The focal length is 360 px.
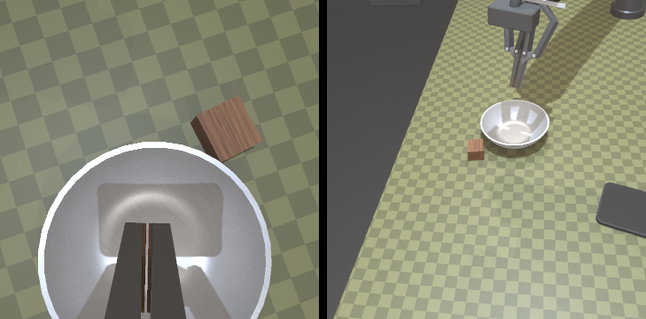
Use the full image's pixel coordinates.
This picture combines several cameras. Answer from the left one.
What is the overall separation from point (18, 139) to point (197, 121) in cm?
11.0

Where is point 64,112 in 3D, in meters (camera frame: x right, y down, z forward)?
(-0.059, -0.030, 0.224)

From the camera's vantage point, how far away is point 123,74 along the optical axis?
9.05 inches

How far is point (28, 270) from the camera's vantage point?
0.214 meters

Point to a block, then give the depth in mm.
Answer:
[226,129], 208 mm

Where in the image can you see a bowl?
(156,193)

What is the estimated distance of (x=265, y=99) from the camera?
236mm

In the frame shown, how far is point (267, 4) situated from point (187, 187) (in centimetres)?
13.3

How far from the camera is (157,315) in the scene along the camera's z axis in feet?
0.228

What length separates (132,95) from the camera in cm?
22.9

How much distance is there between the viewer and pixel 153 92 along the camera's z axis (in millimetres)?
230

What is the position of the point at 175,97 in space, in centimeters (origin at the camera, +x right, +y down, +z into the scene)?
(1.0, -3.9, 23.1)

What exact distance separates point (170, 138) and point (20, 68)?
0.104 metres

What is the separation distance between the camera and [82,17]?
0.231 metres

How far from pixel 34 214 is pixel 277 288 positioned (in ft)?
0.506

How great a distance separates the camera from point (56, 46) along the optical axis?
0.228 meters
